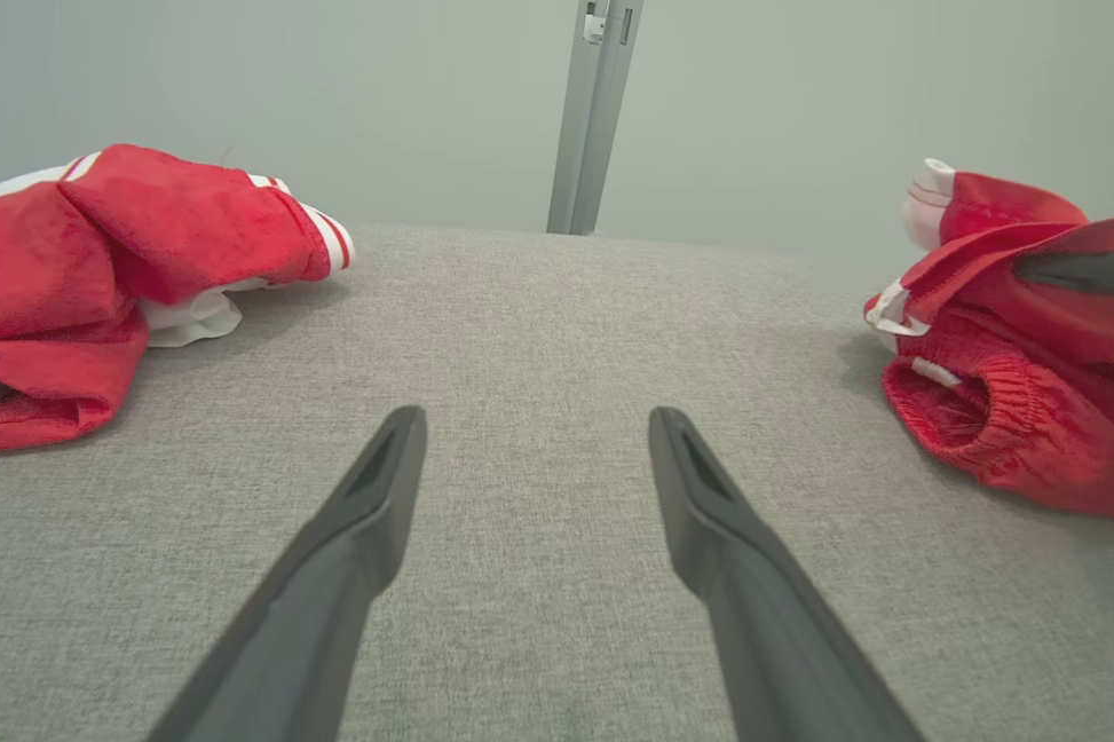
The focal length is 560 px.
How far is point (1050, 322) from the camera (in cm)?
21.4
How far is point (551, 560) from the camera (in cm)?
18.1
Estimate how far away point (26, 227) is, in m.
0.18
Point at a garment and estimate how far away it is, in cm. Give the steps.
Position in the image: (1047, 391)
Opposite edges: (1038, 503), (1096, 221)
Size in pixels = √((1096 − 1038)² + (503 − 221)²) = 288 px
True size ≈ 11.1 cm
Distance = focal length × true size / size in pixels = 560 × 11.1 / 288 = 21.6 cm
